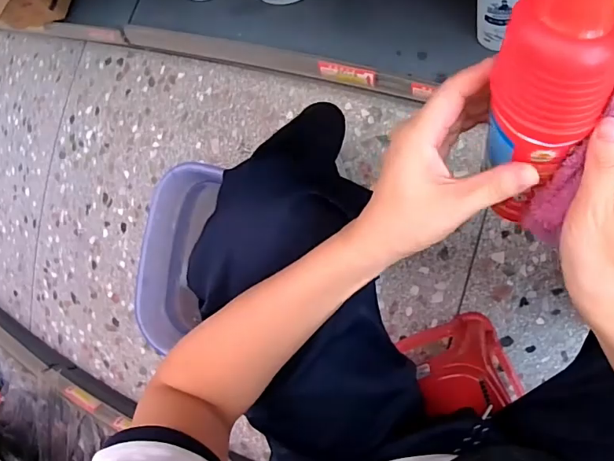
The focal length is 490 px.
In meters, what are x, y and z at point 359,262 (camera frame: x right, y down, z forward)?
(0.035, 0.021, 0.319)

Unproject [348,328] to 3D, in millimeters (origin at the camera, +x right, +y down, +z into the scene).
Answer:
(33, 83, 407)

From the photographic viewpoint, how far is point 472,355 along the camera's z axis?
25.49 inches

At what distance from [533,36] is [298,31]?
623 mm

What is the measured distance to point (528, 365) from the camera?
768mm

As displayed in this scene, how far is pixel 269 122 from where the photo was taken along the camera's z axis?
3.003ft

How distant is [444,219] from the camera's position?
28.5 centimetres

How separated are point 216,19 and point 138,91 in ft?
1.006

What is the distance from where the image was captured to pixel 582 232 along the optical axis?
0.239 meters

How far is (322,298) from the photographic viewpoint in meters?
0.337

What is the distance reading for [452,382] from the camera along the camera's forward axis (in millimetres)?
617

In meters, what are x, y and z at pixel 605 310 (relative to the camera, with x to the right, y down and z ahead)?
(0.176, 0.052, 0.249)

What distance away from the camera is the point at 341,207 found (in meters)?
0.399

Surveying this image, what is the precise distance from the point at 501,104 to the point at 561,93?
0.123 ft

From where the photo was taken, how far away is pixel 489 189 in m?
0.267
